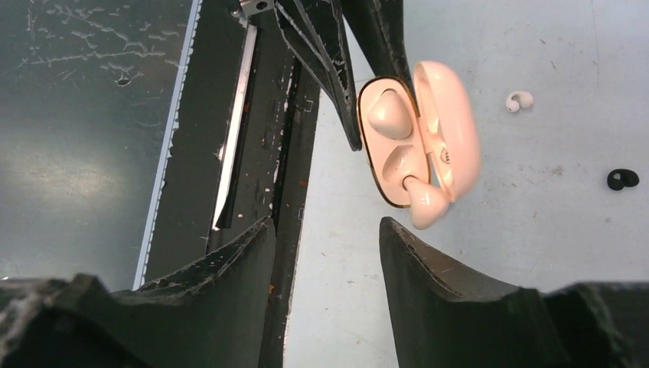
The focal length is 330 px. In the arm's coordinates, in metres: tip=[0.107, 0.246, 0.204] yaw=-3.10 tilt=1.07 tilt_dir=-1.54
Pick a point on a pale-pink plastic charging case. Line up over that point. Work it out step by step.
Pale-pink plastic charging case: at (440, 146)
Where the gripper would land: (326, 236)
Offset right in the image ≈ 0.042 m
Offset up in the image ≈ 0.025 m
Image right, in the arm's axes = (cos(yaw), sin(yaw)) = (cos(-3.10), sin(-3.10)) = (-0.999, -0.042)
Image up, in the arm's axes = (-sin(yaw), cos(yaw)) = (0.042, -0.999)
Move = offset right × image right + offset up × image up = 0.042 × (-0.999, -0.042) + 0.025 × (0.042, -0.999) = (-0.041, -0.027) m
Goal = tip + move = (0.107, 0.246) + (-0.041, -0.027) = (0.066, 0.219) m
Length of the move = √((-0.041)² + (-0.027)²) = 0.049 m
Lined up to begin with (within 0.02 m)? 0.049 ≥ 0.02, so no
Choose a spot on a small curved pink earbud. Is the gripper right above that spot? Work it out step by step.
Small curved pink earbud: at (428, 198)
Where the gripper would land: (326, 236)
Offset right in the image ≈ 0.037 m
Offset up in the image ≈ 0.006 m
Image right, in the arm's axes = (cos(yaw), sin(yaw)) = (cos(-3.10), sin(-3.10)) = (-0.999, -0.042)
Image up, in the arm's axes = (-sin(yaw), cos(yaw)) = (0.042, -0.999)
Move = offset right × image right + offset up × image up = 0.037 × (-0.999, -0.042) + 0.006 × (0.042, -0.999) = (-0.037, -0.008) m
Goal = tip + move = (0.107, 0.246) + (-0.037, -0.008) = (0.070, 0.238) m
Length of the move = √((-0.037)² + (-0.008)²) = 0.038 m
Lined up (within 0.02 m)? 0.038 ≥ 0.02, so no
